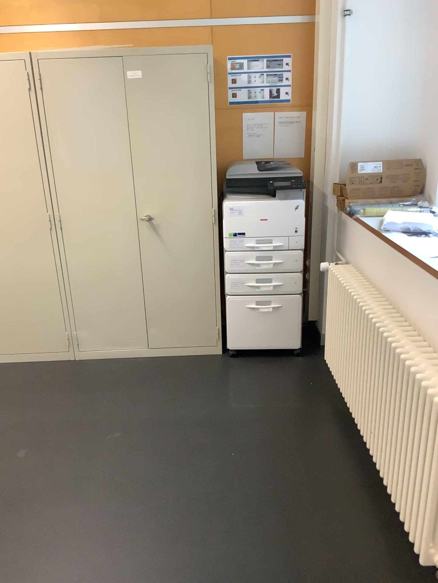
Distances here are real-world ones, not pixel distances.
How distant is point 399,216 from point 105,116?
1731 mm

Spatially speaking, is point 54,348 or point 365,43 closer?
point 365,43

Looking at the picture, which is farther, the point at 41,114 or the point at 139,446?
the point at 41,114

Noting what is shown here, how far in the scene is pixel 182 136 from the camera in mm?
2836

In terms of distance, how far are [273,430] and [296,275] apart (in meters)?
1.01

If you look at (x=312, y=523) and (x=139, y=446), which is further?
(x=139, y=446)

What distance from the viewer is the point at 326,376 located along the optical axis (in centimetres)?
297

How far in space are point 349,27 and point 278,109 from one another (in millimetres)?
664

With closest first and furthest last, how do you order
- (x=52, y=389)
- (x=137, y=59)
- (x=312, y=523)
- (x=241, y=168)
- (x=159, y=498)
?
(x=312, y=523) < (x=159, y=498) < (x=137, y=59) < (x=52, y=389) < (x=241, y=168)

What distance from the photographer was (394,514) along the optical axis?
1889 millimetres

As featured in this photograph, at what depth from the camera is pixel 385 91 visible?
2873 millimetres

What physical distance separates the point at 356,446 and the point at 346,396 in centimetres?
24

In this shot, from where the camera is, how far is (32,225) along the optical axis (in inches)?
118

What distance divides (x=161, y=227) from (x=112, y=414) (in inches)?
45.3

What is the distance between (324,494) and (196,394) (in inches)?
39.7

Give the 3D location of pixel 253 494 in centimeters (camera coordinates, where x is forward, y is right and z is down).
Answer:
(204, 15, 88)

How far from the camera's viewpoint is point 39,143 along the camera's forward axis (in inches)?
111

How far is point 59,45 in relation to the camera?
312 centimetres

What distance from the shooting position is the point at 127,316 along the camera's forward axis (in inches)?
127

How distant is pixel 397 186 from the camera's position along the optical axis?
2.86m

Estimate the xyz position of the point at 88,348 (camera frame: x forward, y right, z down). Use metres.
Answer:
(3.28, -0.87, 0.43)

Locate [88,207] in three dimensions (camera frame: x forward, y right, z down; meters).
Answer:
(2.97, -0.79, -0.48)

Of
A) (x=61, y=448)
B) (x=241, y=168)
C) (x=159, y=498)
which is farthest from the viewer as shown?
(x=241, y=168)
